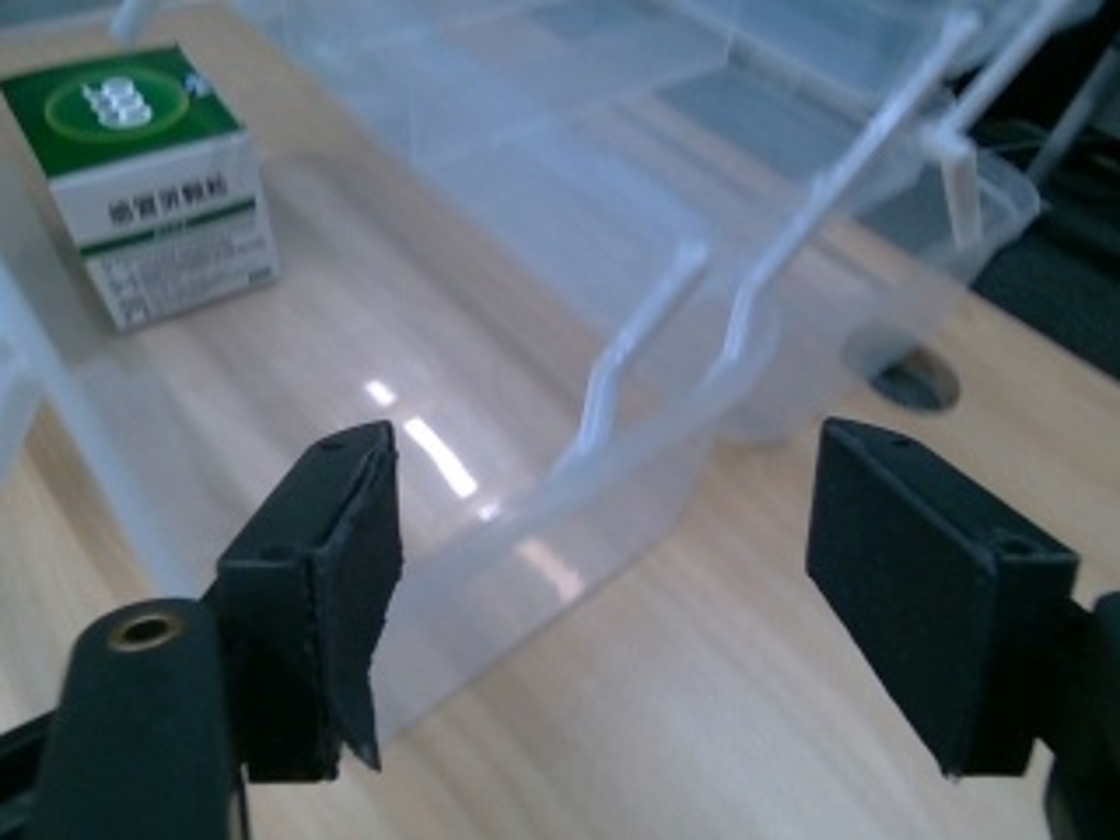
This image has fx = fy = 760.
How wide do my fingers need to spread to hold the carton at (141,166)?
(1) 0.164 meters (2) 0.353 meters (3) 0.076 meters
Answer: 3
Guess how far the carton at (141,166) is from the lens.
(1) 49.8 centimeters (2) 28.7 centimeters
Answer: 2
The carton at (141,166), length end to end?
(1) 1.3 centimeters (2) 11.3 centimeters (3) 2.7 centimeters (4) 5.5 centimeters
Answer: 2
